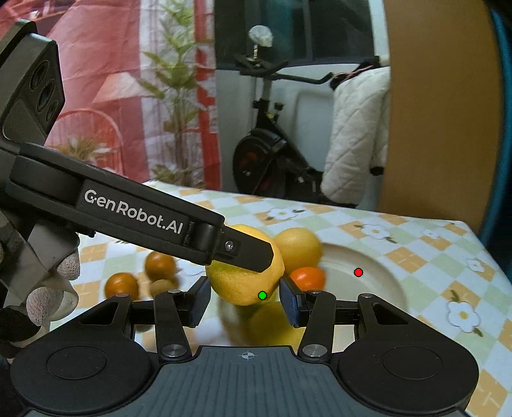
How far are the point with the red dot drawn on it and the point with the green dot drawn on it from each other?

~17 centimeters

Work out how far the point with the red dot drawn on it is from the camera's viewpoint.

~26 centimeters

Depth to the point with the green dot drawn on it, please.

~15 centimeters

